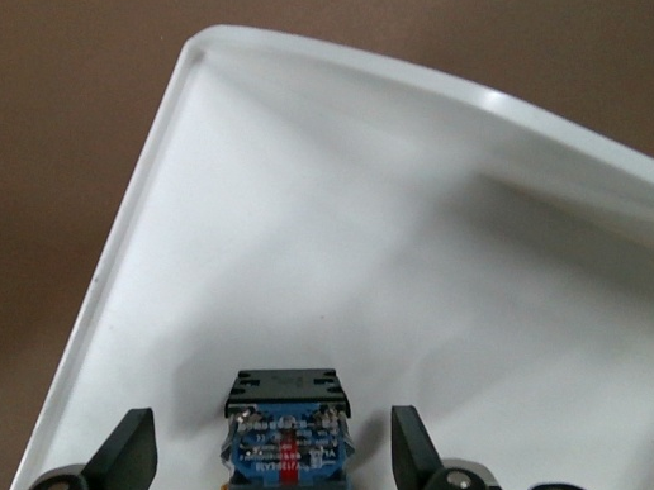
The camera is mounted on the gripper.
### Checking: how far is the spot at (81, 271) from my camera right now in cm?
35.8 cm

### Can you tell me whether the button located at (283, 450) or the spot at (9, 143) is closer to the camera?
The button located at (283, 450)

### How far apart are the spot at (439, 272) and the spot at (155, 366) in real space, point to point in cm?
9.1 cm

